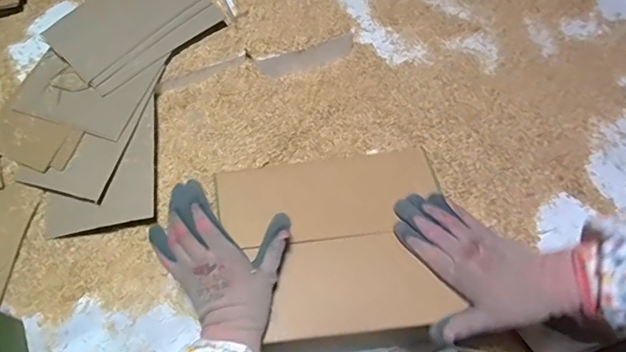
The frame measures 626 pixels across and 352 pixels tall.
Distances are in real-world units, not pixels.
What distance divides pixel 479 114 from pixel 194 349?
24.13 inches

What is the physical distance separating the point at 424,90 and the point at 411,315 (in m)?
0.459

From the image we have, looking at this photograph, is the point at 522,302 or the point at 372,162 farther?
the point at 372,162

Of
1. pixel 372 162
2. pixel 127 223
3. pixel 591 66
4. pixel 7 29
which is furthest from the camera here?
pixel 591 66

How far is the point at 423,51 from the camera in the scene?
88.6 centimetres

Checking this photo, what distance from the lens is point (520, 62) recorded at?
87.6cm

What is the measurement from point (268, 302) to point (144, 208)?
0.275 meters

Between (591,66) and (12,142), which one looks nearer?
(12,142)

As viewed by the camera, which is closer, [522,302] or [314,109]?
[522,302]

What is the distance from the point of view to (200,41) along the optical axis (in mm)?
749

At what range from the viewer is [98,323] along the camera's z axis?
60.8 cm

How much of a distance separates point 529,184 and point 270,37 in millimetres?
460

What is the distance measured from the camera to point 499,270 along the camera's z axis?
1.544ft

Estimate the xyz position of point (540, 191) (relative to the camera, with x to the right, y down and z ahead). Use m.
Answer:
(0.336, 0.021, 0.760)

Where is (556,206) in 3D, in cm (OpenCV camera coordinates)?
(35.6, 4.4, 75.5)

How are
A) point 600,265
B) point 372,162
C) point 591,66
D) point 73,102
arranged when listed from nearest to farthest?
1. point 600,265
2. point 372,162
3. point 73,102
4. point 591,66

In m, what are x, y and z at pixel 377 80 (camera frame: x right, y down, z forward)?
(0.109, -0.166, 0.826)

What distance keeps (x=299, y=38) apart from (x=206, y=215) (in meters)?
0.450

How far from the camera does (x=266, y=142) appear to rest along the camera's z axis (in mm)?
728

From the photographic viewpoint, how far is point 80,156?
65.9cm

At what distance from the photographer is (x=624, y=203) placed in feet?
2.536

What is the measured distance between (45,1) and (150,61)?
33.8cm

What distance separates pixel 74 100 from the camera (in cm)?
69.4
